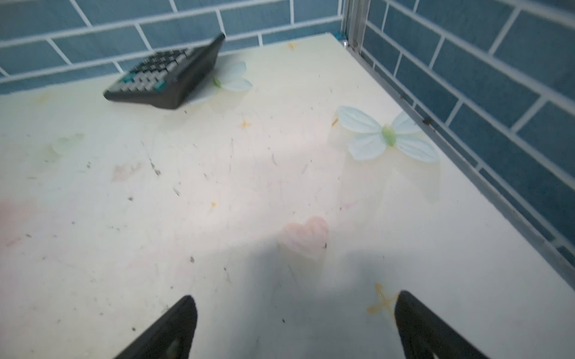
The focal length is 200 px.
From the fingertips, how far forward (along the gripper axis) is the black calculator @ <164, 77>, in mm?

227 mm from the fingertips.

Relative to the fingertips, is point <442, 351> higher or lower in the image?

In the image, point <442, 351> appears lower than the fingertips.

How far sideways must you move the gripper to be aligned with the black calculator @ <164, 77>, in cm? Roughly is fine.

Should be 16 cm left.

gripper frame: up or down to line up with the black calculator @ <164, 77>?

Go up.

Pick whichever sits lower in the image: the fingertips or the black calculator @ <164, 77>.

In the image, the fingertips appear lower than the black calculator @ <164, 77>.

